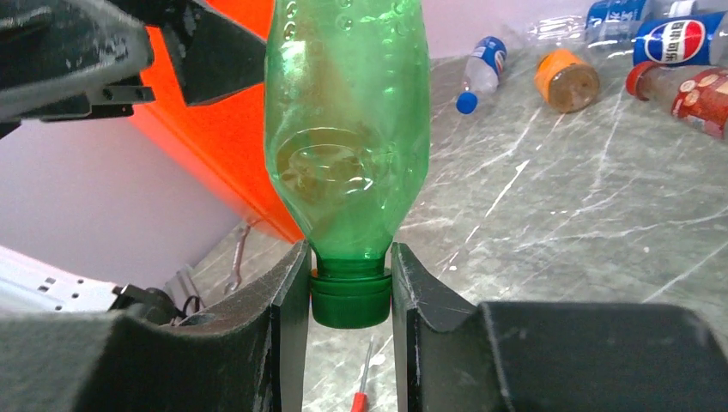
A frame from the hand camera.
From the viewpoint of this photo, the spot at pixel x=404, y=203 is 13 cm away.
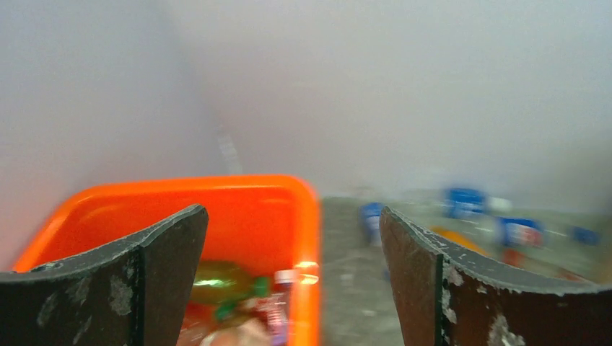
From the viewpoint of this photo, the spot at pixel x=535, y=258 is 61 cm away.
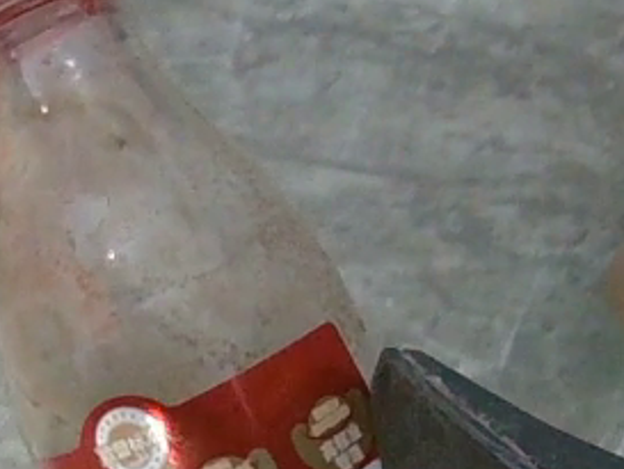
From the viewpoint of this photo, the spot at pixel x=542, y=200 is 21 cm away.
